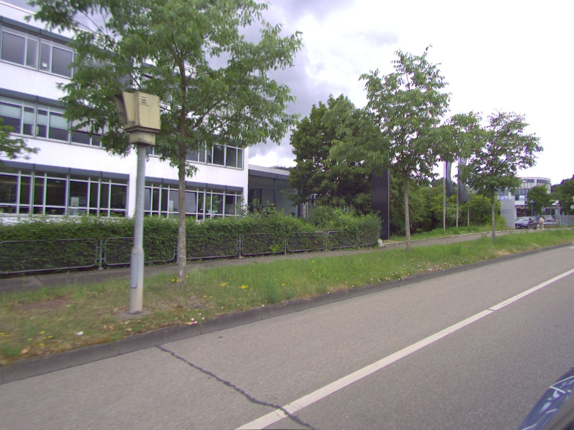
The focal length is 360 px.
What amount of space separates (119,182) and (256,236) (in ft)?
55.5

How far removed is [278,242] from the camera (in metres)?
15.0

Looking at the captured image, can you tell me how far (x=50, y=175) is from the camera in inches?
905

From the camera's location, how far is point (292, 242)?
15.6 metres

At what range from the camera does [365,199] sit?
23.4 metres

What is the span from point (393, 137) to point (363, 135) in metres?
1.41

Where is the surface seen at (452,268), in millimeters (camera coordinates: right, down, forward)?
(4352, 1367, 9536)

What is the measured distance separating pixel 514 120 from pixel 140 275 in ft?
56.2

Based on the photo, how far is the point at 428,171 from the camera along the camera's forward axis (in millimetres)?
12076

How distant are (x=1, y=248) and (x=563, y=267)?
15.2 m

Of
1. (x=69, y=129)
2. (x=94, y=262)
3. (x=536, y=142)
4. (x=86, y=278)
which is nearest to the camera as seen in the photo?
(x=69, y=129)

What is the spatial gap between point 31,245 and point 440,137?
11348mm

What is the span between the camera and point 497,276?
29.6ft

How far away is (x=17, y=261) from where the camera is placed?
359 inches

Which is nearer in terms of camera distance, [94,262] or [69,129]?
[69,129]

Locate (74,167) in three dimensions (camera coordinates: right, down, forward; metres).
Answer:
(-12.49, -2.70, 20.52)

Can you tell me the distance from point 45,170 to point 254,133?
1803 cm

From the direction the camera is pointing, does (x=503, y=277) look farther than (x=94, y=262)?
No

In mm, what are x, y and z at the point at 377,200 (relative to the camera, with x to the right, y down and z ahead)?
(5610, -853, 22350)

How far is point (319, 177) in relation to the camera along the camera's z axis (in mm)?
24617

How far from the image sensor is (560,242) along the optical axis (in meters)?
18.4

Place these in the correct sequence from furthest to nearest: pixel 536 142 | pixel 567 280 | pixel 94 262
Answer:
pixel 536 142 → pixel 94 262 → pixel 567 280

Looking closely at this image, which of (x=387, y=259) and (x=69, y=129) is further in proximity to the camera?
(x=387, y=259)
